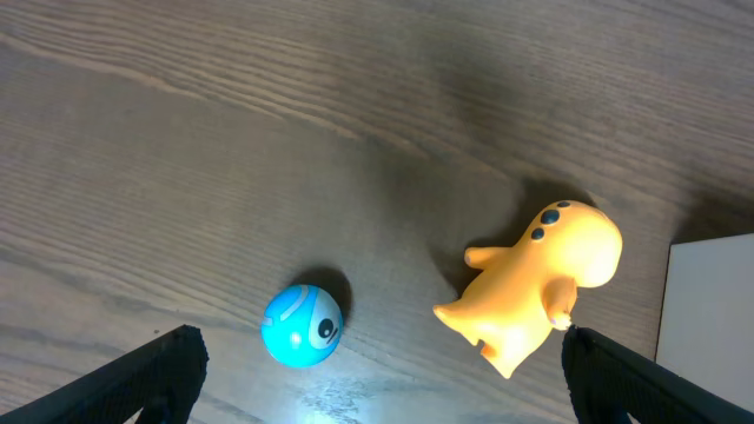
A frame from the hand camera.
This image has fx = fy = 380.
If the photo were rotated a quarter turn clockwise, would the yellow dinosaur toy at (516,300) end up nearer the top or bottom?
bottom
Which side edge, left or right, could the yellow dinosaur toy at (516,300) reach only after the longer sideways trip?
left
